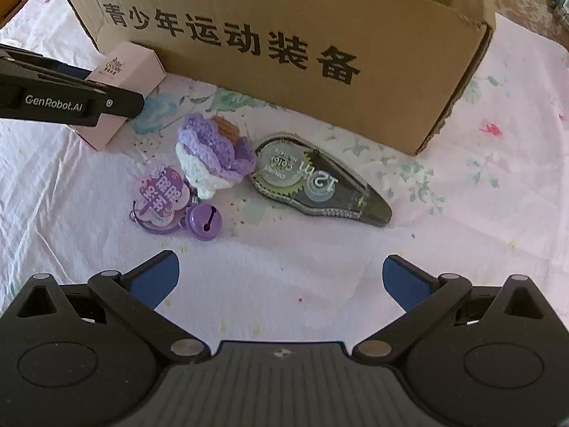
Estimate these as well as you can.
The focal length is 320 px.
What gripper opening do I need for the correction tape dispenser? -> approximately 3.7 cm
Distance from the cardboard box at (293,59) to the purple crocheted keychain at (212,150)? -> approximately 6.5 cm
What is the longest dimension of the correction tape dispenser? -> approximately 8.4 cm
